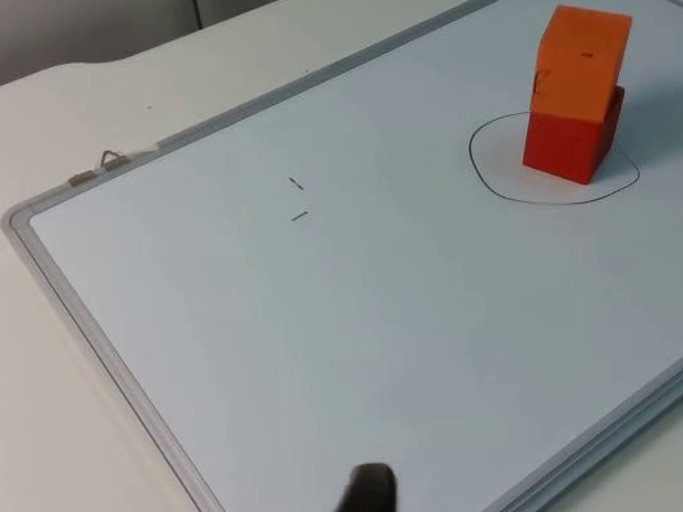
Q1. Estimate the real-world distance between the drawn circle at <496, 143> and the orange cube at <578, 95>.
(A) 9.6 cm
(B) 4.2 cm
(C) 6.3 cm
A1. A

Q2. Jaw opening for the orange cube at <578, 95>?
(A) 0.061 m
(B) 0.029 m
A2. A

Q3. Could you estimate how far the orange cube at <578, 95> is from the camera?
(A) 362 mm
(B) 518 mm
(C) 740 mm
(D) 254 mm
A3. B

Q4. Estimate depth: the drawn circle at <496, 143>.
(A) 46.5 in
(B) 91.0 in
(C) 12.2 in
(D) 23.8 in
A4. D

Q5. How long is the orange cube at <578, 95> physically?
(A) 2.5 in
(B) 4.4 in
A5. B

